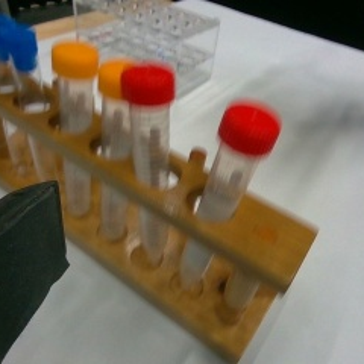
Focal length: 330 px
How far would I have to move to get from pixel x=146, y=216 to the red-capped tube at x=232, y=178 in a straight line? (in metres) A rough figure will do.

0.06 metres

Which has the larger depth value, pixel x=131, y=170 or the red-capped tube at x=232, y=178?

Pixel x=131, y=170

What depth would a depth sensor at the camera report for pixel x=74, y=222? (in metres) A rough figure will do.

0.22 metres

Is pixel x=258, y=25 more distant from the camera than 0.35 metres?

Yes

